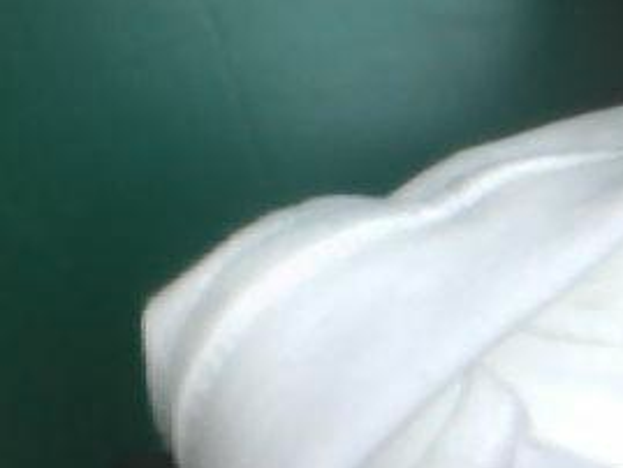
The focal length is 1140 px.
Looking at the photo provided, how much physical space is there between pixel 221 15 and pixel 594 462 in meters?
0.101

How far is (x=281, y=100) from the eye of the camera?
21.2 centimetres

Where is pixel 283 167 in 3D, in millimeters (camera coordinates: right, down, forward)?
(-5, -12, 214)

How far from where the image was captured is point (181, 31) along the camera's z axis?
0.687ft

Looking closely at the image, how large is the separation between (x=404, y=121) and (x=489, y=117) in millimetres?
16

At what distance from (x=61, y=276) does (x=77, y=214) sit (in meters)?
0.012

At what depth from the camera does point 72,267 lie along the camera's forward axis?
21.4 centimetres

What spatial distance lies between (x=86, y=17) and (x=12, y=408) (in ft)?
0.249

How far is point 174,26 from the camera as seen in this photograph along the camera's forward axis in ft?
0.687

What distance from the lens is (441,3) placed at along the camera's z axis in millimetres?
212

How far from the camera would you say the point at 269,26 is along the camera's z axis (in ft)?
0.691

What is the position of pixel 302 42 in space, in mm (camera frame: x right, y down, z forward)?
(-2, -35, 211)

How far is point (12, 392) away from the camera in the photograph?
0.216m

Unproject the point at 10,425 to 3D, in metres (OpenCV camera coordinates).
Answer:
(-0.058, 0.037, 0.217)

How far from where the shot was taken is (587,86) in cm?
21.7

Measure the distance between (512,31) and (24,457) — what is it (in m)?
0.122

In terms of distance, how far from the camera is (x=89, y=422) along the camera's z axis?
21.8cm
